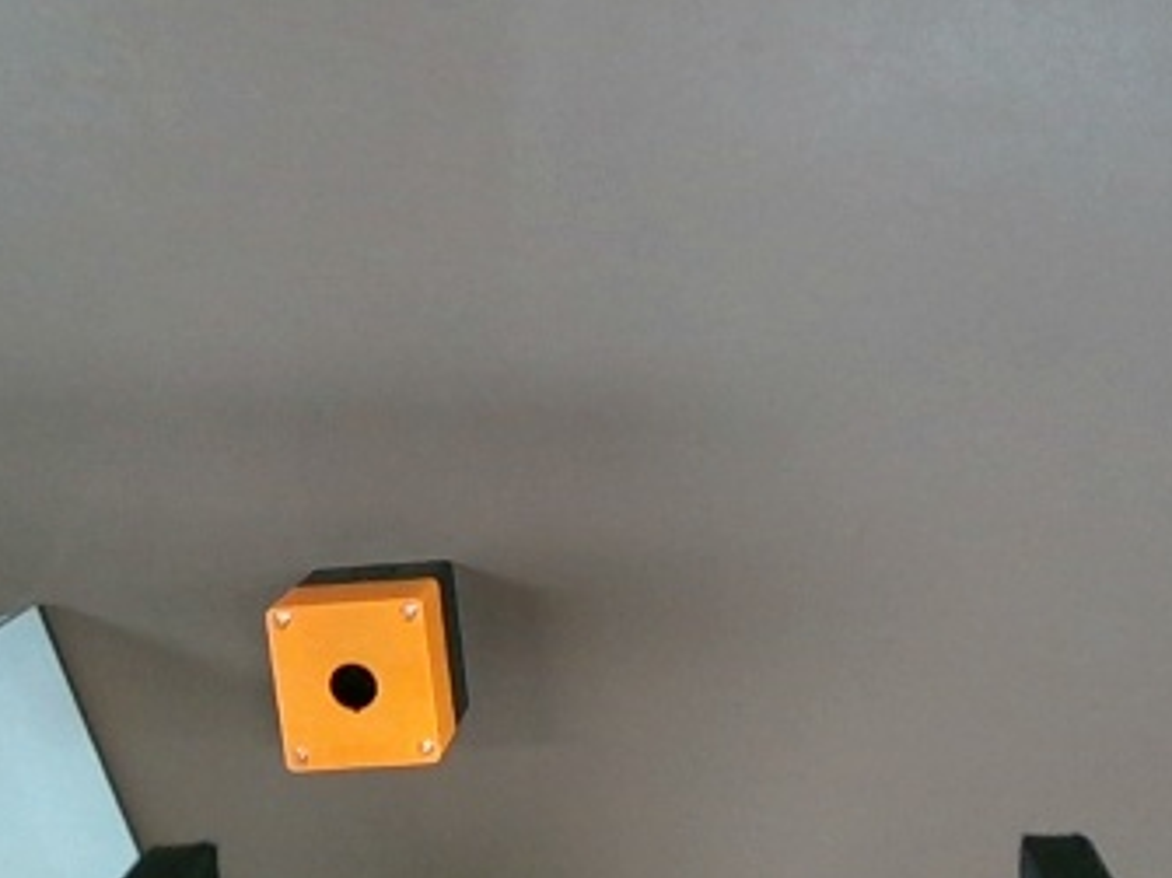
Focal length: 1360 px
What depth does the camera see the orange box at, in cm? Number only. 60.7
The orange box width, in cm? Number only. 8.3
